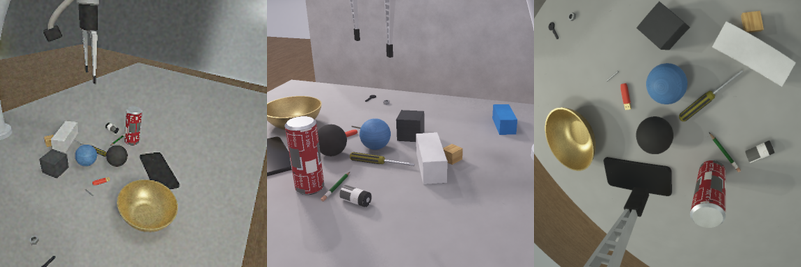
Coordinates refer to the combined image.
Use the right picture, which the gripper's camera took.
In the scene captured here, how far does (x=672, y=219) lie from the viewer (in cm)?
47.7

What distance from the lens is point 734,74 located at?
31.7cm

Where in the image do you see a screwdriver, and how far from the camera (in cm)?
(703, 100), 33.1 cm

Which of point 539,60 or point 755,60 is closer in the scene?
point 755,60

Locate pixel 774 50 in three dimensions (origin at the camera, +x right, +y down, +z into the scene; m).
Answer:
(0.150, -0.121, 0.243)

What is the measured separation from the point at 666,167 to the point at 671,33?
25.6 centimetres

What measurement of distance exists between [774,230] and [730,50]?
1.442 feet

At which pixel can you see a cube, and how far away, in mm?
[662,26], 269 mm

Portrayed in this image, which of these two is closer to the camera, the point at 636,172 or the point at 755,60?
the point at 755,60

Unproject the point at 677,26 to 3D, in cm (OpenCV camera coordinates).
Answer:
(0.9, -15.3, 26.3)

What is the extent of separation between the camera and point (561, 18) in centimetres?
35.9

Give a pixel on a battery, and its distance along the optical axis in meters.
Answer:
(759,151), 0.330 meters

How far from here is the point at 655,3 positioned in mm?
305

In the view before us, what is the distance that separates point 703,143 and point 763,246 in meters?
0.35

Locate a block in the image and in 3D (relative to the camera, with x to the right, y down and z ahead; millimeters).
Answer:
[754,53], at (121, -115, 254)

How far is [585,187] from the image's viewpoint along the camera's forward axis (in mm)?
515

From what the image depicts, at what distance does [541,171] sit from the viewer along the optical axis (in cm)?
204.1

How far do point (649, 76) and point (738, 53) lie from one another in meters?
0.14

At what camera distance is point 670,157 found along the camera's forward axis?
16.05 inches

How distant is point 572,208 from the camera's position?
6.971 feet

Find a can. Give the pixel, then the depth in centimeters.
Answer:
[709, 195], 28.4 centimeters

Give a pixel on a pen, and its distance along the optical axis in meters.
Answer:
(725, 152), 0.366 meters
